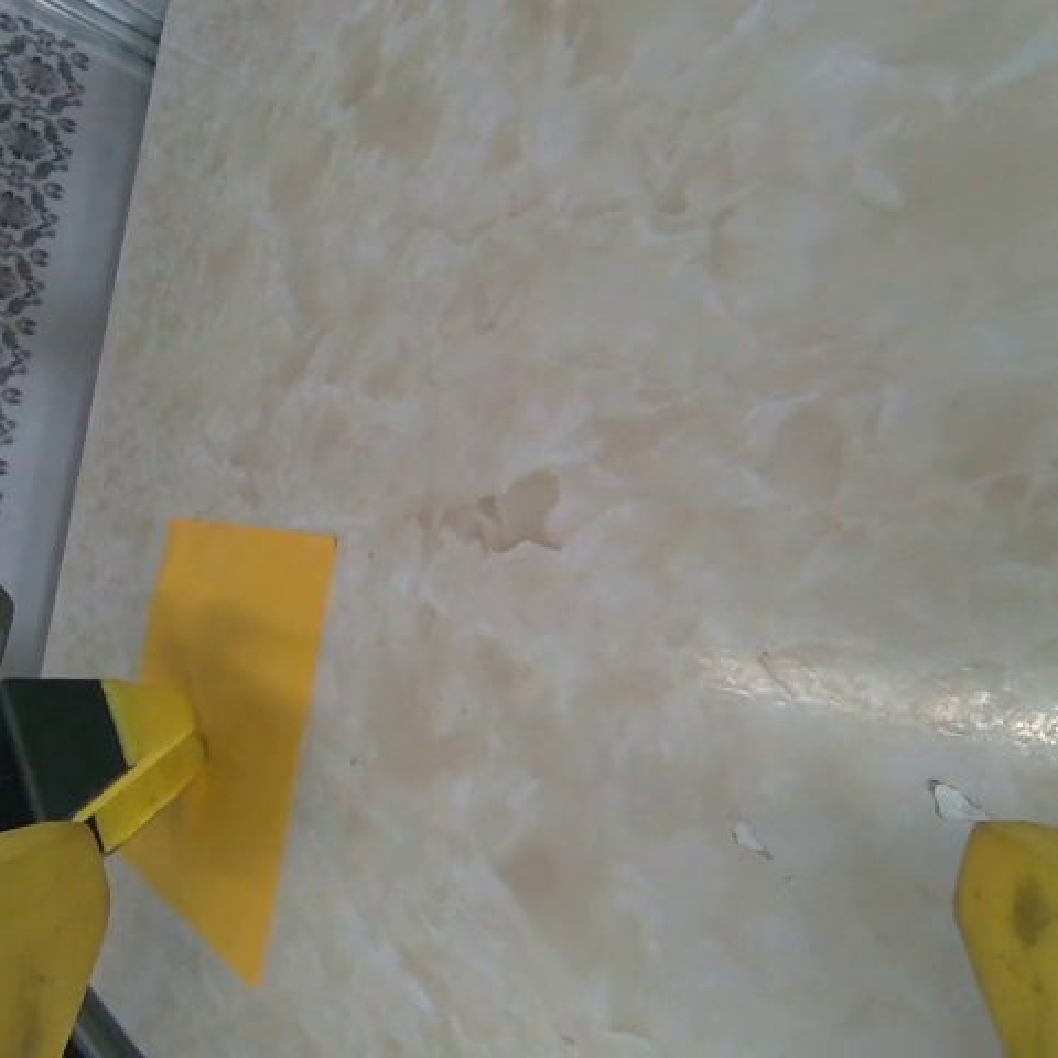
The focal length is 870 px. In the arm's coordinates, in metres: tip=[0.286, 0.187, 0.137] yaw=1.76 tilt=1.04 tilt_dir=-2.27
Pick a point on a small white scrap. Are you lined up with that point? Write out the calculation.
Small white scrap: at (951, 803)
Where the gripper would land if it went straight down: (980, 823)
Error right in the picture ≈ -0.005 m
Error up in the picture ≈ 0.004 m
Picture right, in the arm's axes = (cos(yaw), sin(yaw)) = (cos(1.76), sin(1.76)) = (-0.188, 0.982)
Picture up, in the arm's axes = (-sin(yaw), cos(yaw)) = (-0.982, -0.188)
Move = error right · picture right + error up · picture up = -0.005 · (-0.188, 0.982) + 0.004 · (-0.982, -0.188) = (-0.003, -0.006) m
Goal = tip + move = (0.286, 0.187) + (-0.003, -0.006) = (0.283, 0.181) m
Length of the move = √((-0.003)² + (-0.006)²) = 0.007 m
Lined up (within 0.02 m)? 0.007 < 0.02, so yes
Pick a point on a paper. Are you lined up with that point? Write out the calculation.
Paper: at (241, 594)
Where the gripper would land if it went straight down: (980, 823)
Error right in the picture ≈ -0.338 m
Error up in the picture ≈ 0.102 m
Picture right, in the arm's axes = (cos(yaw), sin(yaw)) = (cos(1.76), sin(1.76)) = (-0.188, 0.982)
Picture up, in the arm's axes = (-sin(yaw), cos(yaw)) = (-0.982, -0.188)
Move = error right · picture right + error up · picture up = -0.338 · (-0.188, 0.982) + 0.102 · (-0.982, -0.188) = (-0.037, -0.351) m
Goal = tip + move = (0.286, 0.187) + (-0.037, -0.351) = (0.249, -0.164) m
Length of the move = √((-0.037)² + (-0.351)²) = 0.353 m
Lined up (within 0.02 m)? 0.353 ≥ 0.02, so no
